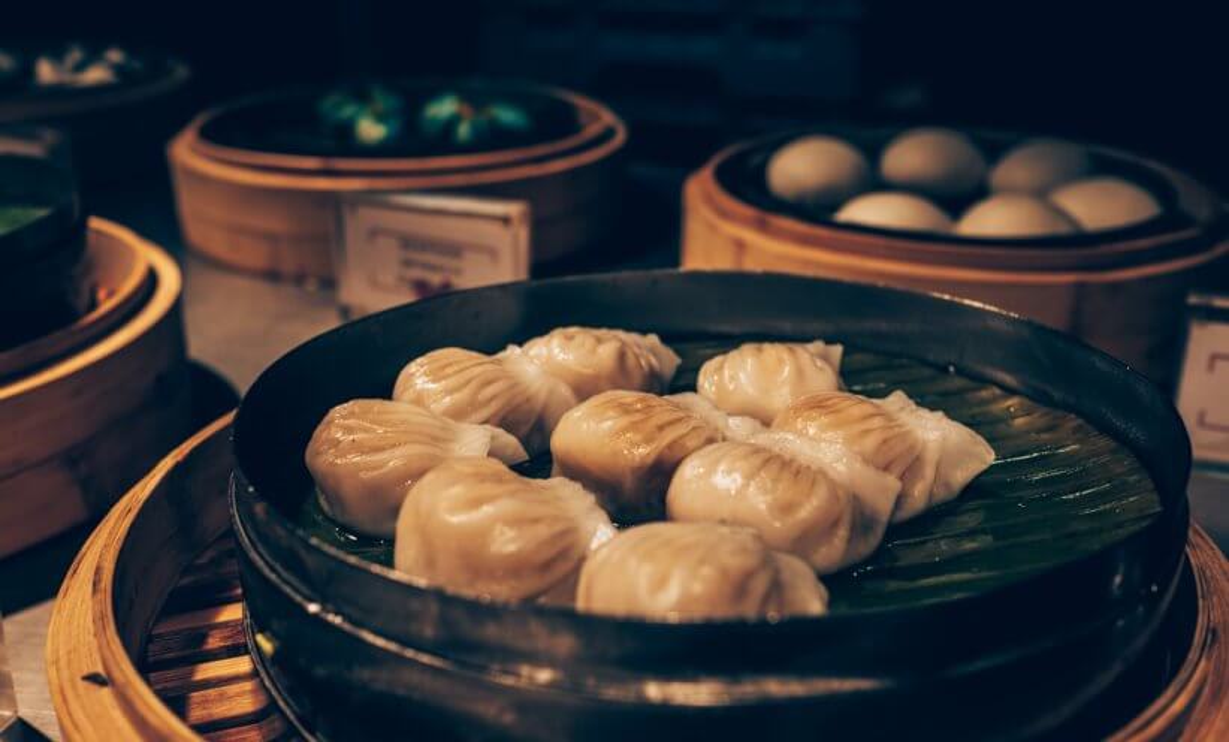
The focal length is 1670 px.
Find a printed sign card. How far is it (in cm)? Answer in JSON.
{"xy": [426, 246], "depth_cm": 96.6}
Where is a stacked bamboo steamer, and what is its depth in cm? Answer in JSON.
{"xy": [311, 187], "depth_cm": 107.2}
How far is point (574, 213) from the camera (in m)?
1.135
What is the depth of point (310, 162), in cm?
108.1
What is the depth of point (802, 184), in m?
1.049
